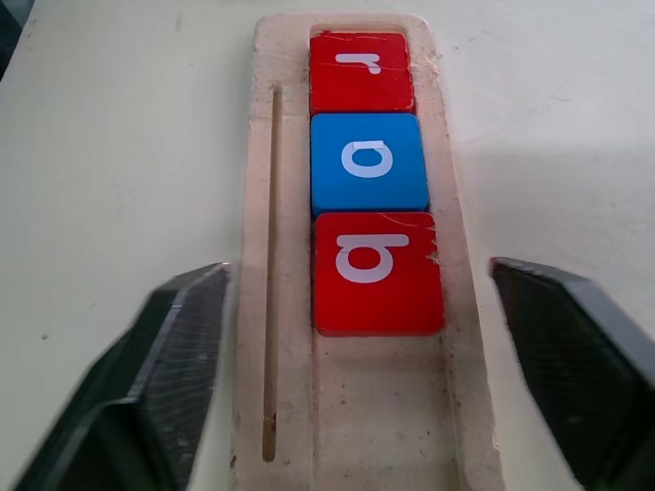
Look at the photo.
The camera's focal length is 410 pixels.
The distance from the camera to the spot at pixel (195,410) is 7.2 centimetres.
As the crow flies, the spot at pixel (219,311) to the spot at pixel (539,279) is 6.6 centimetres.
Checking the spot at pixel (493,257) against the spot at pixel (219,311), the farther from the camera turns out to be the spot at pixel (493,257).
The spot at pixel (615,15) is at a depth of 14.7 centimetres.
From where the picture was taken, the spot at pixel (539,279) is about 7.8 centimetres away.
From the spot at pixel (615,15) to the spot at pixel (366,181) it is 12.2 centimetres.
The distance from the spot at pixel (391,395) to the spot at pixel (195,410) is 4.6 centimetres.
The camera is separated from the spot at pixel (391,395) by 9.6 centimetres.
